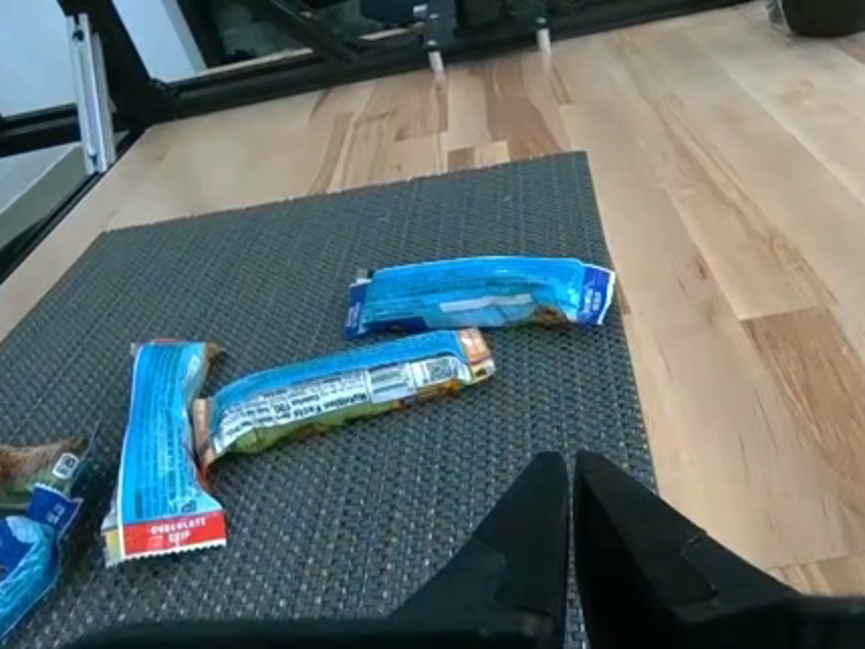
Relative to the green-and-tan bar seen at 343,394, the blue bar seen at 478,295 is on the right in the image.
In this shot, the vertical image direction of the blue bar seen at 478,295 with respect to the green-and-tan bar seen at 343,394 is up.
